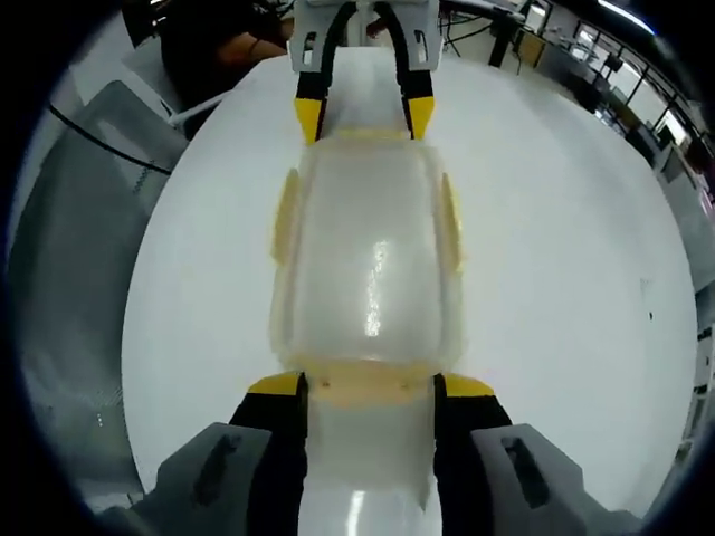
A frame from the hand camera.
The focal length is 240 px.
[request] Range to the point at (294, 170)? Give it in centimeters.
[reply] 16.6 cm
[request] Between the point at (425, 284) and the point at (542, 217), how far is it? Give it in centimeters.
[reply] 13.2 cm
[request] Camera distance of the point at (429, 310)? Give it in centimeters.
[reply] 12.9 cm
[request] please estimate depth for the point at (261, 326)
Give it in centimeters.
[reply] 13.1 cm
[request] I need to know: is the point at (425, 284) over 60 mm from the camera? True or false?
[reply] true
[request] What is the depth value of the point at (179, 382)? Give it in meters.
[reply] 0.115 m
